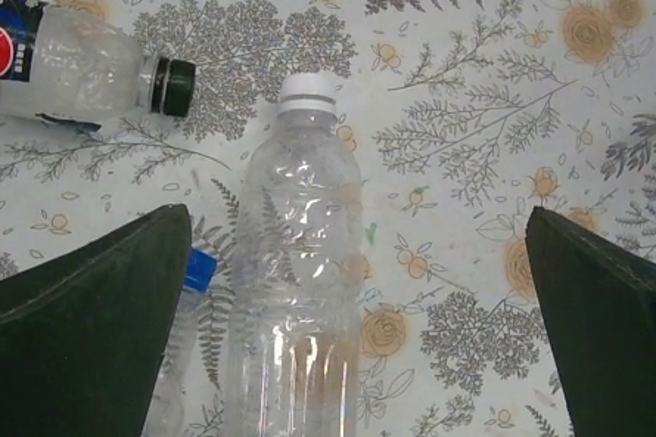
<question>Suppose the image is a map with north at the bottom. Is the bottle located at [289, 425] north of the blue cap located at [201, 267]?</question>
<answer>yes</answer>
<question>If the white cap located at [305, 90] were exchanged with the blue cap located at [201, 267], would the white cap located at [305, 90] have to travel leftward in the camera's view?</question>
<answer>yes</answer>
<question>To separate the blue cap located at [201, 267] from the white cap located at [305, 90] by inserting the gripper between them, on which side of the white cap located at [305, 90] does it enter in the image, left or right?</question>
<answer>left</answer>
